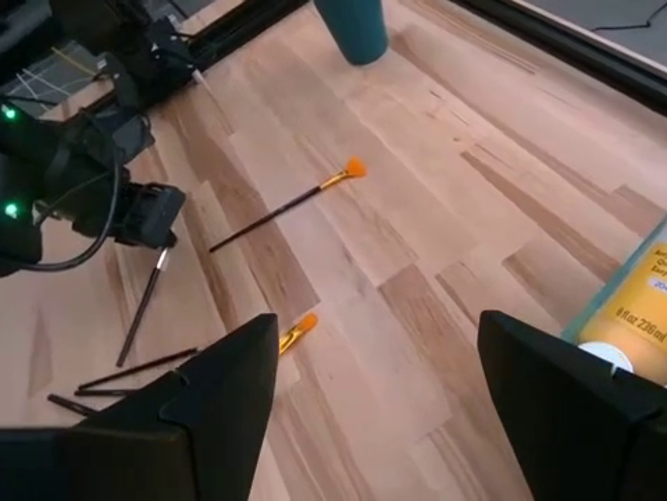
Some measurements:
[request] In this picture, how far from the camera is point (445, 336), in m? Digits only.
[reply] 0.332
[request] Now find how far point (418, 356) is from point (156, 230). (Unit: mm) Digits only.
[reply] 236
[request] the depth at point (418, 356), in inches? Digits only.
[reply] 13.0
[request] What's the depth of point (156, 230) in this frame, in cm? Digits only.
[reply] 37.8
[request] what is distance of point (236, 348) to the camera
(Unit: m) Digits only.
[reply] 0.084
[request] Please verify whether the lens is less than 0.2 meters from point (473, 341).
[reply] no
